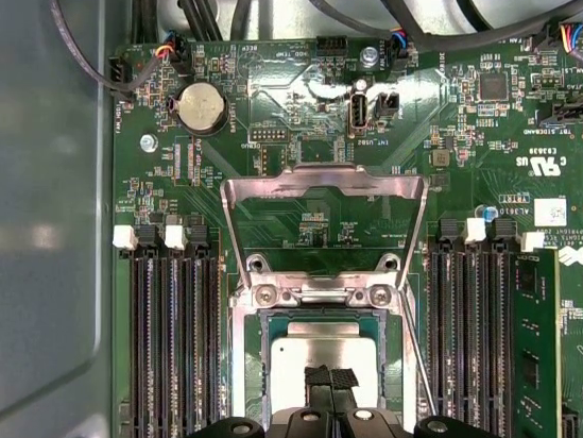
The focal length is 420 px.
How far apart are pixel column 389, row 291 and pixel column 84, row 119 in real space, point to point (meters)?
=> approx. 0.139 meters
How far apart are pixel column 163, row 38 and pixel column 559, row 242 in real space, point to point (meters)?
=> approx. 0.198 meters
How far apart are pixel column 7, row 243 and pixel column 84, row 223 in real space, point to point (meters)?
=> approx. 0.041 meters
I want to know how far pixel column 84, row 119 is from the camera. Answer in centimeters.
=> approx. 16.7 centimeters
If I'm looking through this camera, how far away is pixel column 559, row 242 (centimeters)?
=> approx. 16.8 centimeters
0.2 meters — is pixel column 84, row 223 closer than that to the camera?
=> yes
